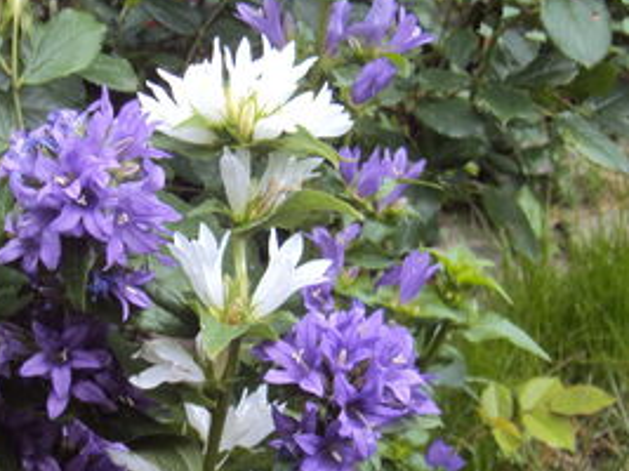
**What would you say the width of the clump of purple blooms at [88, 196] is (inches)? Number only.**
3.0

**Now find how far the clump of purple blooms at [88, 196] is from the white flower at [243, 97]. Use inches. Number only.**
2.8

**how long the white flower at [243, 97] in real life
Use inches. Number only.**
3.0

